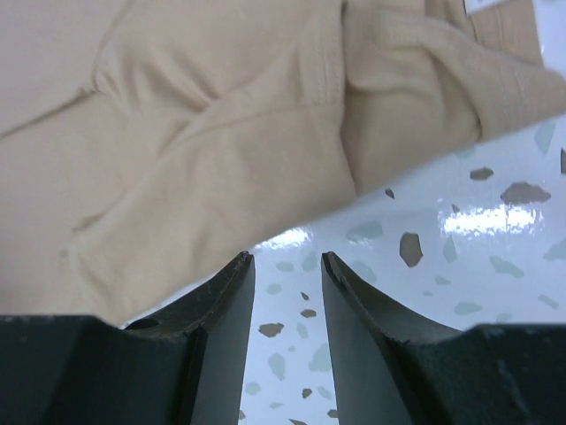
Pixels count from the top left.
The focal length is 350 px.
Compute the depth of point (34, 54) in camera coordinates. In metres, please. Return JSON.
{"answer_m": 0.235}
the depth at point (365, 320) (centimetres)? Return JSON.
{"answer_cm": 7.7}
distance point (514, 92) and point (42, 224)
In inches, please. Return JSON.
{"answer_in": 13.0}
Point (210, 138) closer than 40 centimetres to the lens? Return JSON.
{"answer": true}
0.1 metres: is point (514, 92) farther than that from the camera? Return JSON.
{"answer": true}
